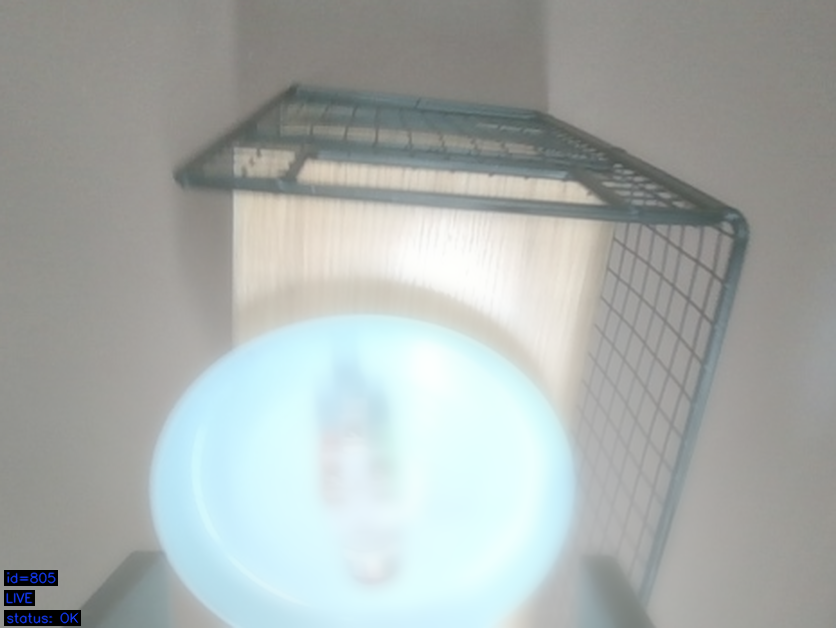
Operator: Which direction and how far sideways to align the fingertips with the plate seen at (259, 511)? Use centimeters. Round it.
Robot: Approximately 6cm left.
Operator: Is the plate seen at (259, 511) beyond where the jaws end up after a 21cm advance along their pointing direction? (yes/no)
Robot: no
